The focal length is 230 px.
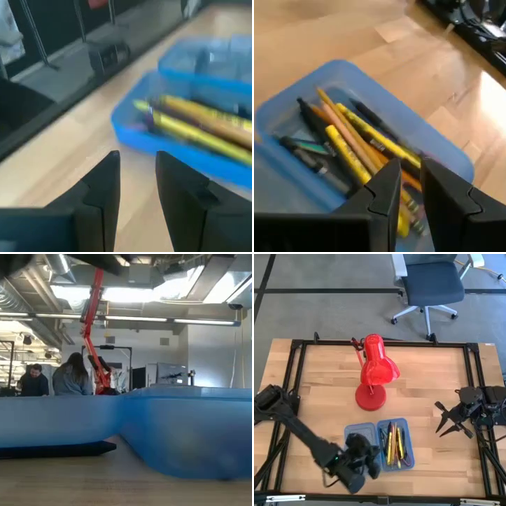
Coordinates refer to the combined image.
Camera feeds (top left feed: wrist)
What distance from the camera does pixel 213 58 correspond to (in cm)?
42.2

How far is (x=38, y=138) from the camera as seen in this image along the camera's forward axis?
321 mm

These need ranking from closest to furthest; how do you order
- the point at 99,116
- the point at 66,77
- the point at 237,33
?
1. the point at 99,116
2. the point at 237,33
3. the point at 66,77

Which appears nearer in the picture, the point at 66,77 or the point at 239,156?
the point at 239,156

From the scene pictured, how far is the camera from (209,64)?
40.7 cm

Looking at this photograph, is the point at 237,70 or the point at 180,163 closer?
the point at 180,163

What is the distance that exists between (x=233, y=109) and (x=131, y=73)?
0.193 meters

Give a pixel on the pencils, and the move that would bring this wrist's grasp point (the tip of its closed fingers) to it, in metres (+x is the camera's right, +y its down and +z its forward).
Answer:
(211,126), offset (0.096, -0.018, 0.167)

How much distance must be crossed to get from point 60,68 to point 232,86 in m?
2.124

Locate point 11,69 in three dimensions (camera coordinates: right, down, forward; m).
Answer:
(-1.178, -0.576, 2.277)

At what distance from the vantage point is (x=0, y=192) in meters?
0.262

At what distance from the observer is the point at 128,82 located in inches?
15.69

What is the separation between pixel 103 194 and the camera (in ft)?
0.212

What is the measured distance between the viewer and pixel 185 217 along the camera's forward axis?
0.233 ft

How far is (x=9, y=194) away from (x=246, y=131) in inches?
11.07

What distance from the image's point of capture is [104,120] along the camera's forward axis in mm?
334

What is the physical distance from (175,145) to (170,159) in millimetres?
153

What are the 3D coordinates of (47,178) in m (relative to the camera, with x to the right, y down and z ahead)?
(-0.094, 0.063, 0.269)
